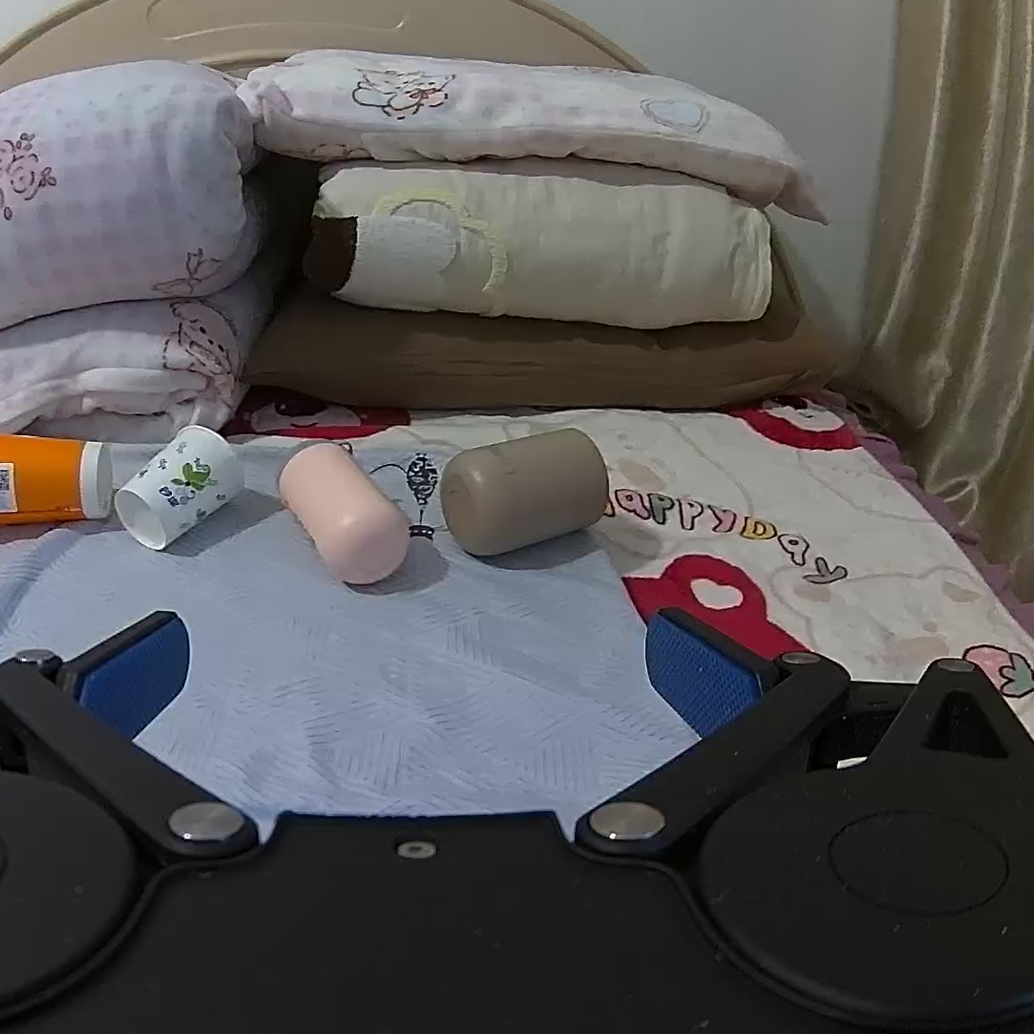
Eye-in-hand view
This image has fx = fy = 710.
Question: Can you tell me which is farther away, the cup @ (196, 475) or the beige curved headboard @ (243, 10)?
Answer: beige curved headboard

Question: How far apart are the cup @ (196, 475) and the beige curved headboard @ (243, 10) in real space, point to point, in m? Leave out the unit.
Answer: 0.815

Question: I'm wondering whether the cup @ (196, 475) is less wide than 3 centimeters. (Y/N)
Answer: N

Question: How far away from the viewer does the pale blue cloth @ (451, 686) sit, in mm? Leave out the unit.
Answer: 394

